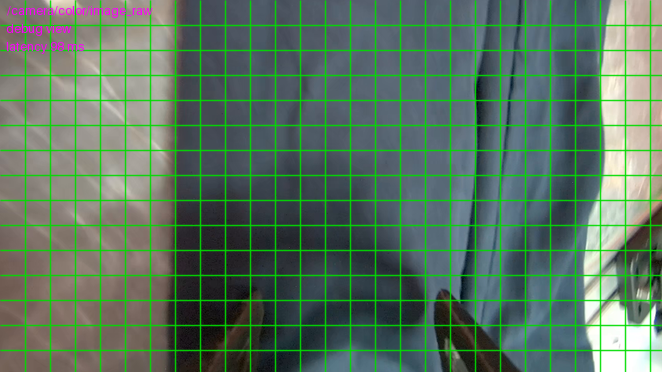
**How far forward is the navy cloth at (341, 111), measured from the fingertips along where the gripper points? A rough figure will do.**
3 cm.

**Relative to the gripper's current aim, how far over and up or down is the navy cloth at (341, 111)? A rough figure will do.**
0 cm to the left, 6 cm up.

